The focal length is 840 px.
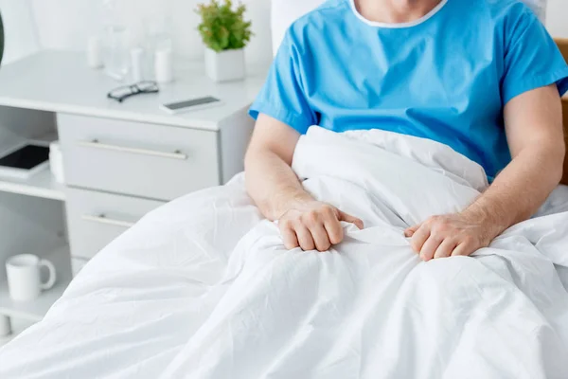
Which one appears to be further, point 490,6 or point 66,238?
point 66,238

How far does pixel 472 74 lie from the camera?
1660 millimetres

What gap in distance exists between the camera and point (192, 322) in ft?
4.07

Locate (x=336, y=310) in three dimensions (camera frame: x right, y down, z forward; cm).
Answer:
(7, 17, 118)

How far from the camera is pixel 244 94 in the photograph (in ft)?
7.13

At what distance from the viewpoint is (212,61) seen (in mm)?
2262

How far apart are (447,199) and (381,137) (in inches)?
8.5

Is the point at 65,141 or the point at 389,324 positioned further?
the point at 65,141

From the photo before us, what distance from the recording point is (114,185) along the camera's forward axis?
83.7 inches

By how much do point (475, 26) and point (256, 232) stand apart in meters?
0.65

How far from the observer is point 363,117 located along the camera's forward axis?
1.72 metres

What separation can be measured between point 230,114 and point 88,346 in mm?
939

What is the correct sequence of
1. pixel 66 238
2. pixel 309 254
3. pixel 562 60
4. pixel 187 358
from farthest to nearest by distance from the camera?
pixel 66 238
pixel 562 60
pixel 309 254
pixel 187 358

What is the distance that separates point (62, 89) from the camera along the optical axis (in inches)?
88.3

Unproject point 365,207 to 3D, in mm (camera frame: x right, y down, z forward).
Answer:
(143, 32, 1479)

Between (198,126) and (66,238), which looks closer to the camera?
(198,126)

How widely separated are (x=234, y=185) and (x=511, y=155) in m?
0.57

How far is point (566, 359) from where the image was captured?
106 cm

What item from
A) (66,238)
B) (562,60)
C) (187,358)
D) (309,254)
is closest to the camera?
(187,358)

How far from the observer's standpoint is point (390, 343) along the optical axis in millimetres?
1091

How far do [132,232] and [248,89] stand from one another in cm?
75

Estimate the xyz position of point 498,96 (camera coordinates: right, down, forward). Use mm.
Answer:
(427, -186, 1684)

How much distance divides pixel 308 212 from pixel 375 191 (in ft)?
0.53
